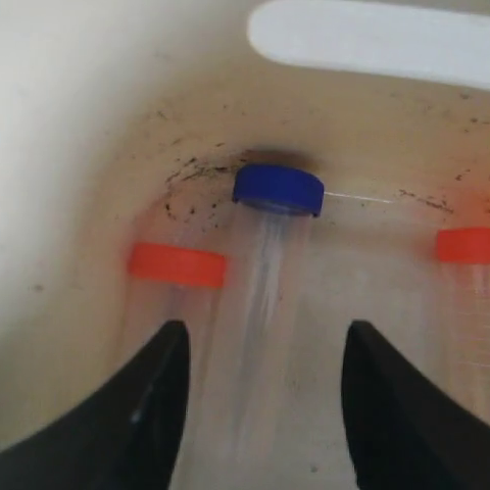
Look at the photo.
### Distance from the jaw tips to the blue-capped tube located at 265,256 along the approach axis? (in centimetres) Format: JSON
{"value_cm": 8.1}

